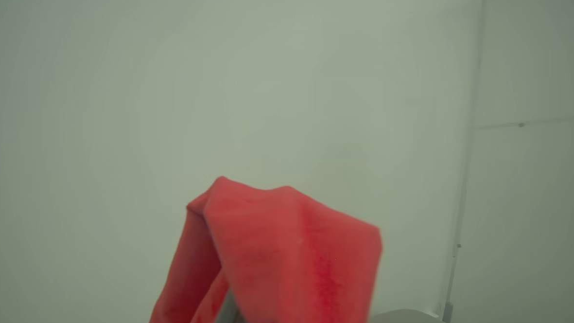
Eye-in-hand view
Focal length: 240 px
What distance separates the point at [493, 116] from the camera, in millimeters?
905 mm
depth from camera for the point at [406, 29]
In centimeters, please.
82.5 cm
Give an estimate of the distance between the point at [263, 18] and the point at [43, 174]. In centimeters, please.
63.8 cm
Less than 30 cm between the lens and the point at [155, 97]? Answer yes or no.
no
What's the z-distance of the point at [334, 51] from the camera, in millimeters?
766 mm
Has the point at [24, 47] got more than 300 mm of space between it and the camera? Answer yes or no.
yes
